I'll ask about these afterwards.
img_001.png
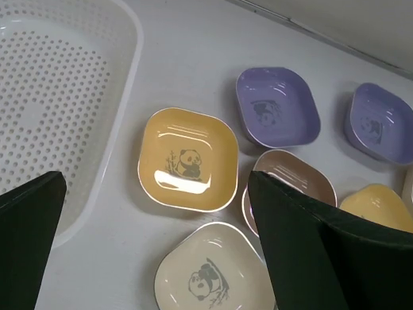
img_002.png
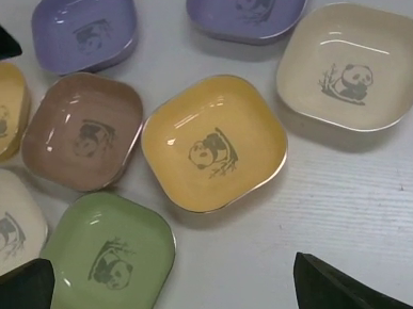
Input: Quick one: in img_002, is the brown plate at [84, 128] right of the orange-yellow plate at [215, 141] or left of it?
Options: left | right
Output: left
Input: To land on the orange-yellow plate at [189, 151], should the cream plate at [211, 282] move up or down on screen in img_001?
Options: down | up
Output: up
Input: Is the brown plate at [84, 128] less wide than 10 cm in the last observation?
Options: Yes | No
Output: No
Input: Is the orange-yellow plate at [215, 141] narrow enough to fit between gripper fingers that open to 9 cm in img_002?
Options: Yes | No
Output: No
